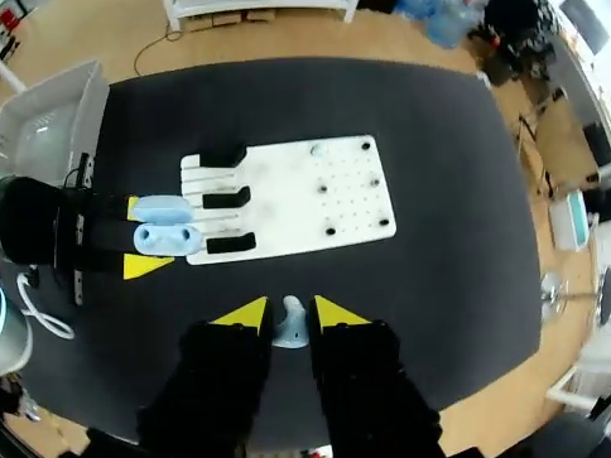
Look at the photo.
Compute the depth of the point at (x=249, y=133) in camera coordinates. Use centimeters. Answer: ~38.0 cm
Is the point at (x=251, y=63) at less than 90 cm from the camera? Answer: Yes
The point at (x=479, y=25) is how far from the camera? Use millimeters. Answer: ~1251 mm
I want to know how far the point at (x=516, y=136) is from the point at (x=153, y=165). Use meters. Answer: ~2.053 m
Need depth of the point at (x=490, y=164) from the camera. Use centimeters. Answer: ~42.7 cm
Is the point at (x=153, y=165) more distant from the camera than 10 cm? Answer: Yes
